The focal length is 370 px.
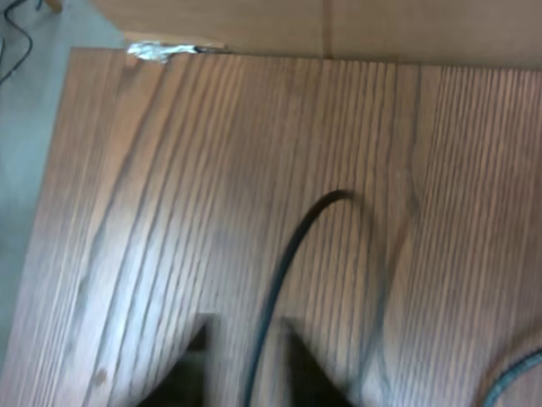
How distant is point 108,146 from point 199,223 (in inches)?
3.63

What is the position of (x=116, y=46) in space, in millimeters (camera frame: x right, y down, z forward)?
(-118, -120, 274)

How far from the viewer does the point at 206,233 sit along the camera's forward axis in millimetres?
241

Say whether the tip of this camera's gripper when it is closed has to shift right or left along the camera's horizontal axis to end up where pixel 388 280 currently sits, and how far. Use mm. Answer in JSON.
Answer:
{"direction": "right", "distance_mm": 74}

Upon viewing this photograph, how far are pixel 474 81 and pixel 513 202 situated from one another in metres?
0.074

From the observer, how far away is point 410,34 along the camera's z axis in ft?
0.697

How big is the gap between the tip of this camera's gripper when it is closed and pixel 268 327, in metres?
0.138

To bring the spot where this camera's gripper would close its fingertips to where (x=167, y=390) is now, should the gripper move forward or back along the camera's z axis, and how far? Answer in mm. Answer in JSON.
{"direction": "back", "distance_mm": 37}

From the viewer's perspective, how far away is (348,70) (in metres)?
0.237

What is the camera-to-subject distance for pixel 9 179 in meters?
1.224

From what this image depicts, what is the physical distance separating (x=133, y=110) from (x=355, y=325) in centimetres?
20.9

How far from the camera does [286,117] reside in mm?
240

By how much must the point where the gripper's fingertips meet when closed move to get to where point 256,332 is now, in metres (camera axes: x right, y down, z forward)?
(-0.003, 0.046, 0.132)

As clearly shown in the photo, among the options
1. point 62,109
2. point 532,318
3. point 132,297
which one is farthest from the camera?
point 62,109

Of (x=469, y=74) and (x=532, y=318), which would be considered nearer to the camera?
(x=532, y=318)

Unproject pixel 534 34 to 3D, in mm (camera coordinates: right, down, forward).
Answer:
(136, -87, 195)

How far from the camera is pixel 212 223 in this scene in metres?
0.241

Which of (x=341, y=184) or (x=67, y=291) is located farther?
(x=67, y=291)

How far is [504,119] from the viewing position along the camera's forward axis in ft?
0.709

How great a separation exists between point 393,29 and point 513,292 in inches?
6.25

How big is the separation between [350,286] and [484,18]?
0.516ft

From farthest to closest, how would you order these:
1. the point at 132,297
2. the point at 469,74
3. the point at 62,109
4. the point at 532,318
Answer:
1. the point at 62,109
2. the point at 132,297
3. the point at 469,74
4. the point at 532,318

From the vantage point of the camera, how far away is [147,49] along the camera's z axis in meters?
0.264

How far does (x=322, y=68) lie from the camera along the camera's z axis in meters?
0.240

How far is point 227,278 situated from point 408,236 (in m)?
0.113

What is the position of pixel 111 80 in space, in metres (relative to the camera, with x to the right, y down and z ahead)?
(-0.120, -0.092, 0.269)

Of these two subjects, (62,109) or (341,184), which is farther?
(62,109)
